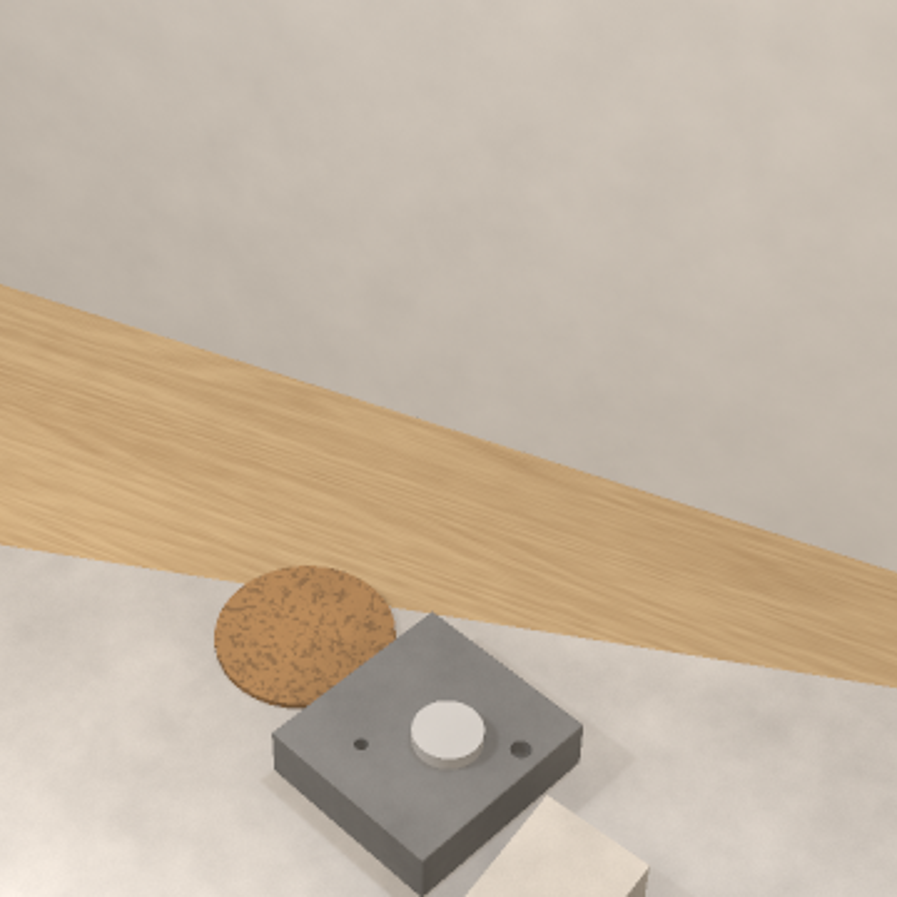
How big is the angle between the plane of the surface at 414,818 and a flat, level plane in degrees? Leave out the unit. 0
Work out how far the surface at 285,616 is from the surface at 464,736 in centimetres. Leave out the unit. 14.1
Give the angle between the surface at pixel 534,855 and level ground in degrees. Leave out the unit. 15
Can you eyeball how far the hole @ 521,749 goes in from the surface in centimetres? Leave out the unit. 0.8
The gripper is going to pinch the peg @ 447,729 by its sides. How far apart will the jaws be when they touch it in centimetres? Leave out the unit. 3.4
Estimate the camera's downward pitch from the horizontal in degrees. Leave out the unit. 44
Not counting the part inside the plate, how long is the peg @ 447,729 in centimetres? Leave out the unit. 0.8
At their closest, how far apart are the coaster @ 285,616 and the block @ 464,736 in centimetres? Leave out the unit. 0.5
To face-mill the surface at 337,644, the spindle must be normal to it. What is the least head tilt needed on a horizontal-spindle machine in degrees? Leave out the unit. 90
